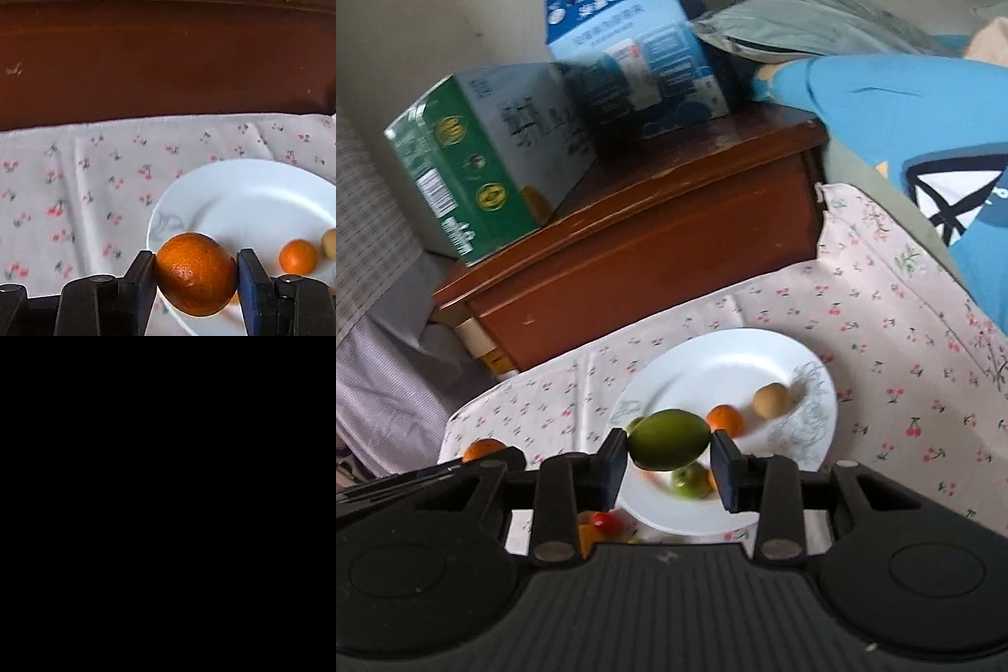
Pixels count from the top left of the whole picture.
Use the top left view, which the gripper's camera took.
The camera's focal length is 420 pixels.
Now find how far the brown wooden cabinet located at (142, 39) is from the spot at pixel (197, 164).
About 12.6 centimeters

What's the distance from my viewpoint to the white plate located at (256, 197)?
About 36.5 centimeters

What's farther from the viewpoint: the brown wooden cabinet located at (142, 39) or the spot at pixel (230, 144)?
The spot at pixel (230, 144)

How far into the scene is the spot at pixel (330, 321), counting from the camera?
About 8.0 centimeters

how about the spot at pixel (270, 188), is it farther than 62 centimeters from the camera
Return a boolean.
False

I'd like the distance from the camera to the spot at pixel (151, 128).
About 41.7 centimeters

